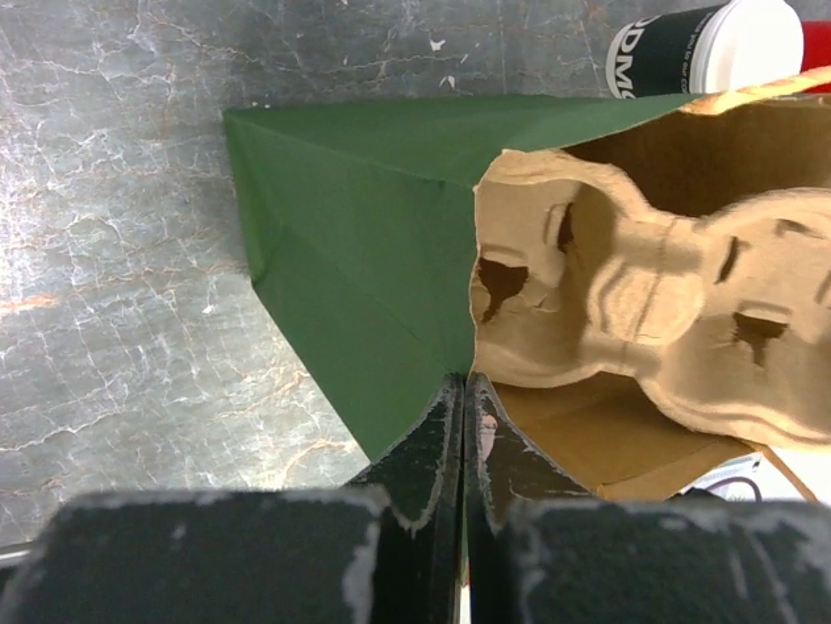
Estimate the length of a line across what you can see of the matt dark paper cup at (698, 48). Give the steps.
Actual size ≈ 13.2 cm
Edge pixels: (607, 66), (800, 29)
Apparent size = √((800 − 607)² + (66 − 29)²) = 197 px
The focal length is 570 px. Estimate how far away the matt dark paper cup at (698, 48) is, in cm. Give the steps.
Depth = focal length × actual size / apparent size = 570 × 13.2 / 197 = 38.2 cm
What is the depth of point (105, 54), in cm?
29.0
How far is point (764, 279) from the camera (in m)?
0.215
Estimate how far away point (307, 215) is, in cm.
23.2
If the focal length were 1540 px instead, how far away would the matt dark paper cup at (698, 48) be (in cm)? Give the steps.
Depth = focal length × actual size / apparent size = 1540 × 13.2 / 197 = 103.2 cm
